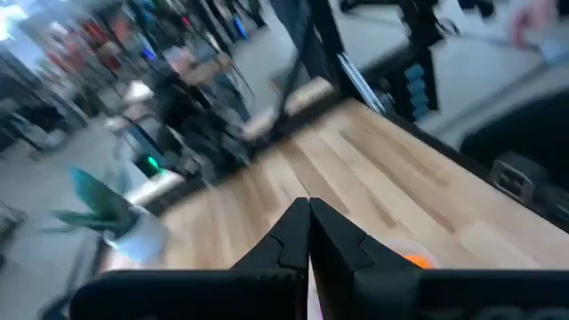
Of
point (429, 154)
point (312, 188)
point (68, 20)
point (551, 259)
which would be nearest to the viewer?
point (551, 259)

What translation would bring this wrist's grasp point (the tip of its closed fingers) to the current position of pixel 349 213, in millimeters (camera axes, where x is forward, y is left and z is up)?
(362, -93, -65)

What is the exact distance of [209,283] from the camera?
0.112ft

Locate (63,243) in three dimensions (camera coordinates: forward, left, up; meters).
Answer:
(2.615, 2.050, -0.742)

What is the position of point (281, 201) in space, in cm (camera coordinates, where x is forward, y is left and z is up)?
(56.1, 1.0, -7.6)

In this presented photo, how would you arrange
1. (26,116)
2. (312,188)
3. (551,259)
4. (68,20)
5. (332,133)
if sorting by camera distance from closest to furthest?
(551,259) → (312,188) → (332,133) → (68,20) → (26,116)

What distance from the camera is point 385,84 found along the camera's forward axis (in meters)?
0.725

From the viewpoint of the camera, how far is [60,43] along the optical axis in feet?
12.892

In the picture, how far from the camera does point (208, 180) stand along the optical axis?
0.690 meters

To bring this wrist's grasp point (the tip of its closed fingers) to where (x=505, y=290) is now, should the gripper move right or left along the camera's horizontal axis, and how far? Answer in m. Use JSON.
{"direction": "right", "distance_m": 0.017}

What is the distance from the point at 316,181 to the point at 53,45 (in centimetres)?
496.4

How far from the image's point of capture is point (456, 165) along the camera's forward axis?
44.9cm

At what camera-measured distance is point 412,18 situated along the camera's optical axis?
26.90 inches

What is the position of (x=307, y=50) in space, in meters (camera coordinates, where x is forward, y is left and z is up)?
(0.614, -0.044, 0.240)

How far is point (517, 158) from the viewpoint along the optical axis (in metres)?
0.352

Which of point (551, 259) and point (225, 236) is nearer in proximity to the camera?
point (551, 259)

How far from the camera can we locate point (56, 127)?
442.0 centimetres

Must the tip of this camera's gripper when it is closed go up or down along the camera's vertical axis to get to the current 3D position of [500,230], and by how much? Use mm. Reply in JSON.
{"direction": "down", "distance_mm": 66}

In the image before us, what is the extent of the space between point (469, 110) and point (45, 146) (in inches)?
229.73

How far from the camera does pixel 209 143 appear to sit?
1.594ft

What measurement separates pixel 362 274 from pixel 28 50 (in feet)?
17.734

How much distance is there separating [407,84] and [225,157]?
50.0 cm

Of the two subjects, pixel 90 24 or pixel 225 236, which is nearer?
pixel 225 236

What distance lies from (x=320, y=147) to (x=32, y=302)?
9.019 feet

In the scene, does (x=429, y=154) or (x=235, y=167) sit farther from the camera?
(x=235, y=167)

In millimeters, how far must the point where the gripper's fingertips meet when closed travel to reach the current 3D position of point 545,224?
381

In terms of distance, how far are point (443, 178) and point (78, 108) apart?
17.399 ft
